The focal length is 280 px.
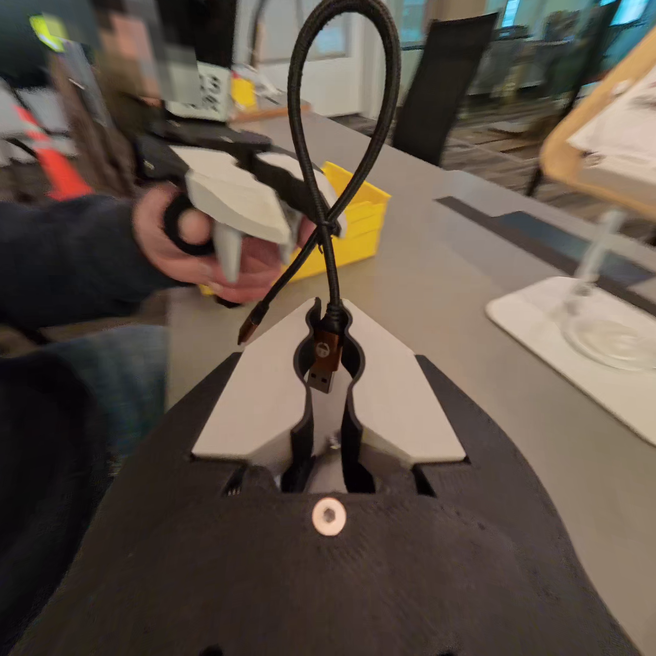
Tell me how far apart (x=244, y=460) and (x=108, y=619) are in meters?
0.029

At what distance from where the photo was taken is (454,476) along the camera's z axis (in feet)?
0.197

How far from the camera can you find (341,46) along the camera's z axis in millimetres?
4109

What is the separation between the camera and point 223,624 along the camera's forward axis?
0.038 meters

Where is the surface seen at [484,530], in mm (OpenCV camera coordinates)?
(27, 35, 48)

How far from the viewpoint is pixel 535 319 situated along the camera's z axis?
1.156ft

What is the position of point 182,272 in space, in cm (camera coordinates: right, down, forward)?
(-11.4, -4.3, 21.5)

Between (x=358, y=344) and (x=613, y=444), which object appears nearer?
(x=358, y=344)

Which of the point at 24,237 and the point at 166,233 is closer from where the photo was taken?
the point at 166,233

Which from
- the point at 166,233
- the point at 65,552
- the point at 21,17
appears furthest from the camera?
the point at 21,17

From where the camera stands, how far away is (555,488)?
22.7cm

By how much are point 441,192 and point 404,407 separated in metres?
0.723

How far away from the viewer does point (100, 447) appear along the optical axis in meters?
0.264

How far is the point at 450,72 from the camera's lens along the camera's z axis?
3.331 feet

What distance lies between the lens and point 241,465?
0.062 m

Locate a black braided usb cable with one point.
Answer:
(295, 89)

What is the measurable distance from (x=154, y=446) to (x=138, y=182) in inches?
82.80

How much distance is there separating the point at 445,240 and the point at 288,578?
1.807 ft
